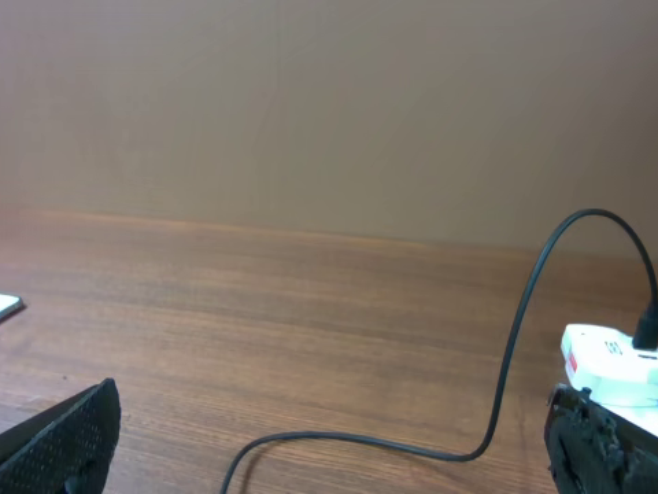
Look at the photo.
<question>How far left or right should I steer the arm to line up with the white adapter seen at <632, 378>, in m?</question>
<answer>right by 0.202 metres</answer>
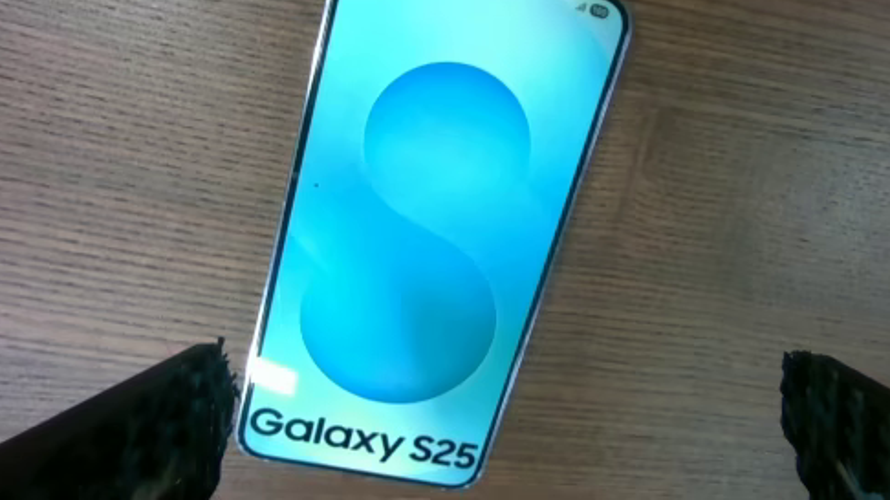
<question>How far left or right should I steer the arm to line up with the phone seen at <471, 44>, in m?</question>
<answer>left by 0.011 metres</answer>
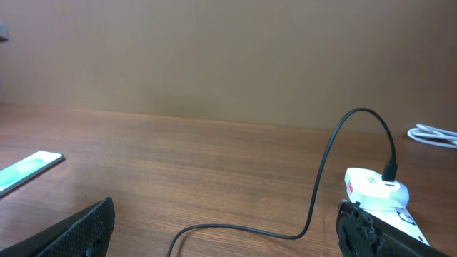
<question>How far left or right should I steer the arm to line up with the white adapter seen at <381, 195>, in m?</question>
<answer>right by 0.202 metres</answer>
